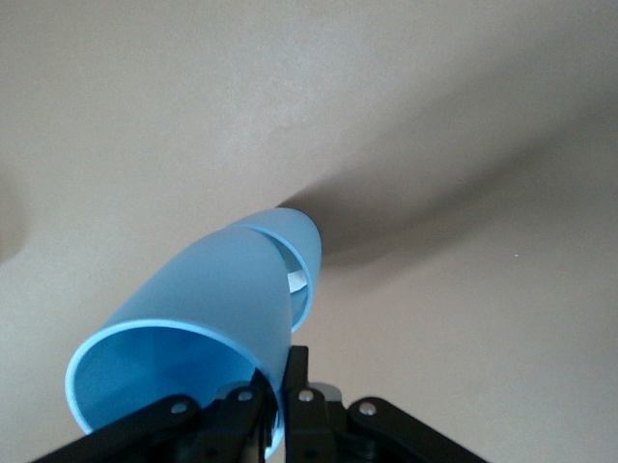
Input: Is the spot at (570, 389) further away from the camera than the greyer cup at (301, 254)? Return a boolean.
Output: true
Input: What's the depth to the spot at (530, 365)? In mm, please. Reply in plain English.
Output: In camera coordinates, the spot at (530, 365) has a depth of 324 millimeters.
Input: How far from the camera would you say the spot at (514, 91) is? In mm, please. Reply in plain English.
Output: The distance between the lens and the spot at (514, 91) is 253 millimeters.
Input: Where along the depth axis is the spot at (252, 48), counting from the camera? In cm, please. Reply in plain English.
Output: The spot at (252, 48) has a depth from the camera of 27.7 centimeters.
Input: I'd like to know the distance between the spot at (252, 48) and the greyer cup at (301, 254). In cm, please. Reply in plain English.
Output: Measured point to point, the spot at (252, 48) and the greyer cup at (301, 254) are 16.2 centimeters apart.
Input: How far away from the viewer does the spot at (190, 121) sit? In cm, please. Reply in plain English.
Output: Measured from the camera, the spot at (190, 121) is 30.6 centimeters away.
